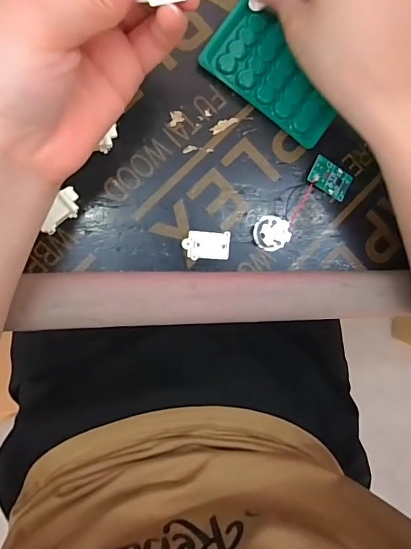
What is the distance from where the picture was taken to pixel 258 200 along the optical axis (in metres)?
0.274

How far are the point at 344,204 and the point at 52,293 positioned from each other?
7.86 inches

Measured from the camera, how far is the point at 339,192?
27.6cm

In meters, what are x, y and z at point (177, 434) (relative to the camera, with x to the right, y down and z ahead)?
(-0.020, 0.120, 0.332)

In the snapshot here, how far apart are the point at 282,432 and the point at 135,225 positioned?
20.2cm

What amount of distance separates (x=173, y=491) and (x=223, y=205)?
199 mm

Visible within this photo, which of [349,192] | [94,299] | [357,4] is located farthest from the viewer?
[349,192]

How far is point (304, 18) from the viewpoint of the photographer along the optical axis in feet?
0.659

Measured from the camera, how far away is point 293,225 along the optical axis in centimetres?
27.6

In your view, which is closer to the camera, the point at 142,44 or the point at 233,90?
the point at 142,44

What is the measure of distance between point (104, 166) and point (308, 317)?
16.5 cm

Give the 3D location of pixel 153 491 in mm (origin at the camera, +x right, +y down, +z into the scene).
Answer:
(-34, 146, 300)

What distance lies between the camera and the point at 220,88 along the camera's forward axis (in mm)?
262

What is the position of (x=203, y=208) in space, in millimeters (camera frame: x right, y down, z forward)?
(0, -46, 270)

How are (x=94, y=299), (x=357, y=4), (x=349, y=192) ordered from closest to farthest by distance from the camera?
(x=357, y=4) → (x=94, y=299) → (x=349, y=192)

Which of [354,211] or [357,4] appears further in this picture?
[354,211]

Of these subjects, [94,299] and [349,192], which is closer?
[94,299]

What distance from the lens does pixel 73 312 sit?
251mm

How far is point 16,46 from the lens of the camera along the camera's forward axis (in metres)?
0.147

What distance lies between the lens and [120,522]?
11.11 inches

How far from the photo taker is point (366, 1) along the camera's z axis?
0.604 ft

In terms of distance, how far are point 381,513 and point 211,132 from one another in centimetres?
27.1

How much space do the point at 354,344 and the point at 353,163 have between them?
0.918 metres
